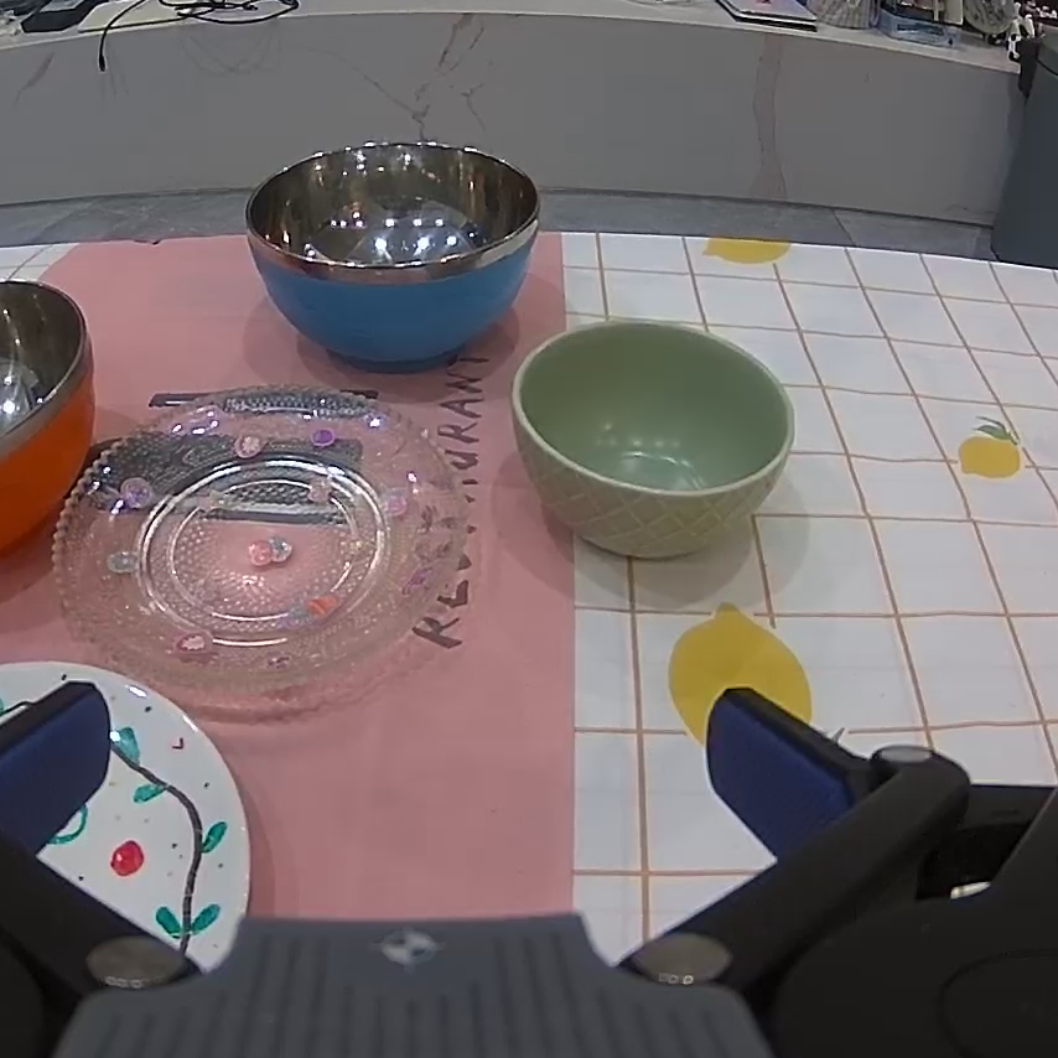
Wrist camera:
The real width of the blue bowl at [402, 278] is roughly 0.112 m.
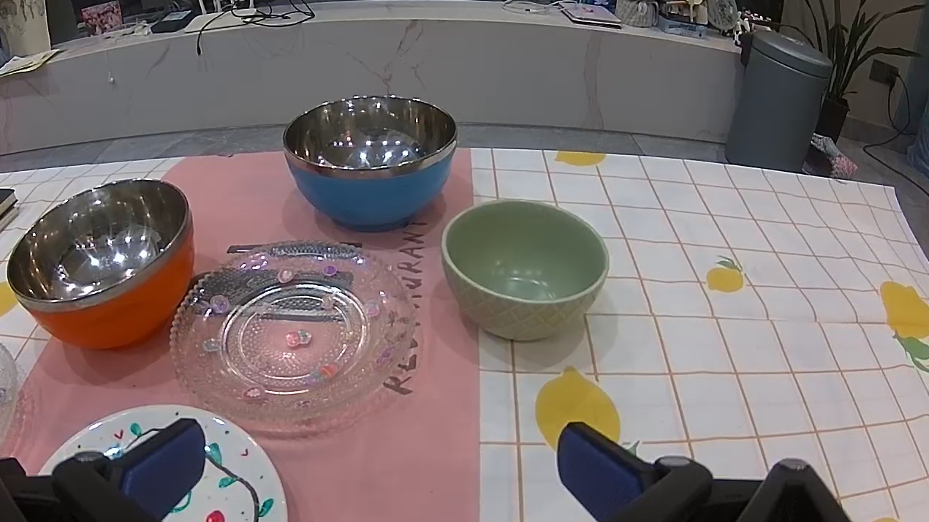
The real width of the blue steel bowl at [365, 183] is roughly 0.112 m.
